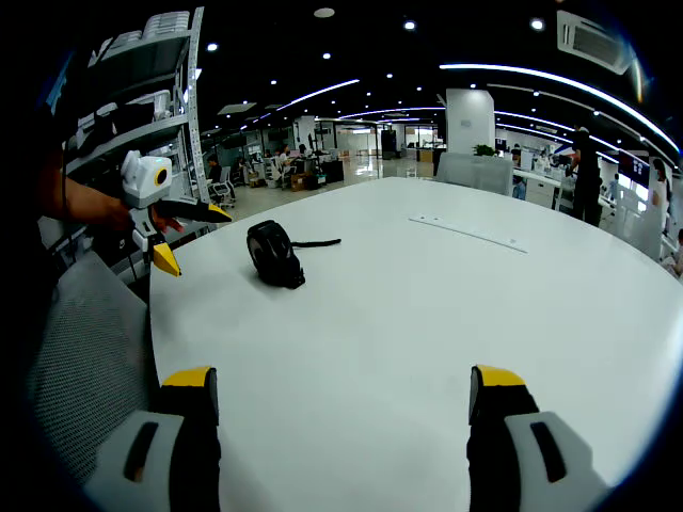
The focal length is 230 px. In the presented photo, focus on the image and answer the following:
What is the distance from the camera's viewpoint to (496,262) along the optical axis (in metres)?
0.331

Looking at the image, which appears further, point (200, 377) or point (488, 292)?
point (488, 292)

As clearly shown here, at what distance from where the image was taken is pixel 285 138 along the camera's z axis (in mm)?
5357

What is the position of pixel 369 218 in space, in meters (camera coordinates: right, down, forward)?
(0.060, -0.117, 0.554)

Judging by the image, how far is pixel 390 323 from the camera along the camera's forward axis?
24.3cm

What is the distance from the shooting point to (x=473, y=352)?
0.191 meters

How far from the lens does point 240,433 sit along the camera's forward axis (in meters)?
0.134

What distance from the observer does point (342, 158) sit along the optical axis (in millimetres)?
5209

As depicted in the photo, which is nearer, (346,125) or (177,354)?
(177,354)

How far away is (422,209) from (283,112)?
622.3cm

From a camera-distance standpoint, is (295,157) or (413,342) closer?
(413,342)

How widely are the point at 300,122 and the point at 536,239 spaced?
6.241 m

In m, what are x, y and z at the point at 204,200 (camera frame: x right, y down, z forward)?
(-0.692, -0.319, 0.920)

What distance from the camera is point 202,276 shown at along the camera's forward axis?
1.192 feet

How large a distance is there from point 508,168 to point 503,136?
5.647m

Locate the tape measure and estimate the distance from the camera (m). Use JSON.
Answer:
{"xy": [276, 253], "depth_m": 0.303}

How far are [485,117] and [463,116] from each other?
52.5cm

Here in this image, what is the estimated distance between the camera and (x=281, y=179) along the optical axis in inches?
190.37
